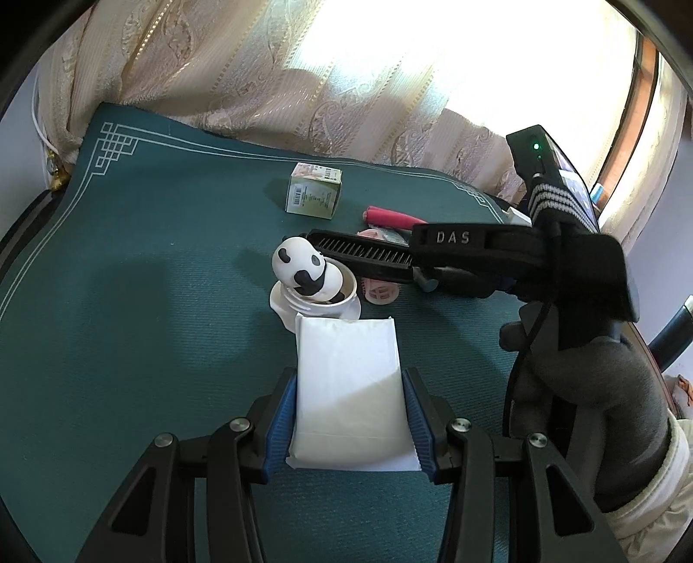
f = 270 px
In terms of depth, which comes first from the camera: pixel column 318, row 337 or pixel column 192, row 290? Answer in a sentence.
Pixel column 318, row 337 and pixel column 192, row 290 differ in depth, and the closer of them is pixel column 318, row 337.

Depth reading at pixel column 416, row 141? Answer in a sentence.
The estimated depth of pixel column 416, row 141 from the camera is 422 mm.

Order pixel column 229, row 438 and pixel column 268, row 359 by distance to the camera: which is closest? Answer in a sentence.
The nearer to the camera, of pixel column 229, row 438 and pixel column 268, row 359, is pixel column 229, row 438.

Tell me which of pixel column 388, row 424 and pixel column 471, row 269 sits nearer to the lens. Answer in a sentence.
Between pixel column 388, row 424 and pixel column 471, row 269, the lens is nearest to pixel column 388, row 424.

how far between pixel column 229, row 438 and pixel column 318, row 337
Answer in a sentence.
The 3D distance between pixel column 229, row 438 and pixel column 318, row 337 comes to 65 mm.

